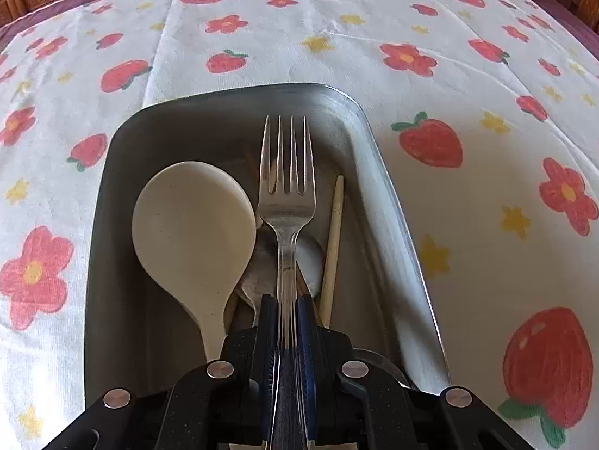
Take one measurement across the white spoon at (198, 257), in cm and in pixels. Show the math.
Actual size ≈ 5.2 cm
Edges: (159, 285), (255, 219)
Apparent size = √((255 - 159)² + (285 - 219)²) = 116 px
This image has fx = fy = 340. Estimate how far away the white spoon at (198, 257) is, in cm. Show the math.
Depth = focal length · actual size / apparent size = 340 · 5.2 / 116 = 15.2 cm
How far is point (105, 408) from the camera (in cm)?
6.0
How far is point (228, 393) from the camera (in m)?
0.074
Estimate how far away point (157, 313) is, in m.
0.154
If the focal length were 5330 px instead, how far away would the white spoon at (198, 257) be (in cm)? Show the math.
Depth = focal length · actual size / apparent size = 5330 · 5.2 / 116 = 238.9 cm
